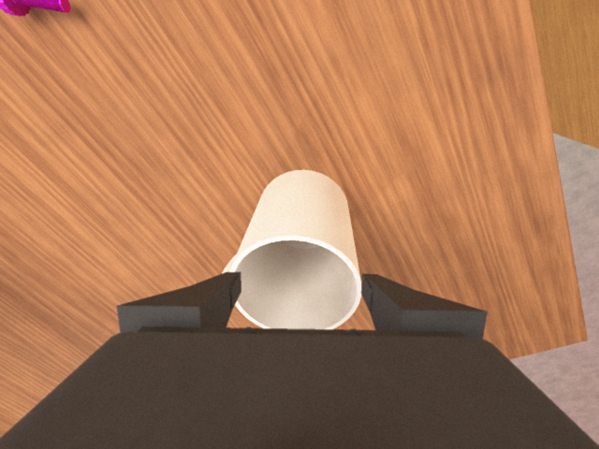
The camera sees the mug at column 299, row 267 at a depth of 0.280 m.
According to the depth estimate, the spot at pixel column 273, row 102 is 0.238 m from the camera.
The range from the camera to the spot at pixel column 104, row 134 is 0.261 m.
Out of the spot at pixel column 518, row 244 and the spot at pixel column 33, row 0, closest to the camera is the spot at pixel column 33, row 0.
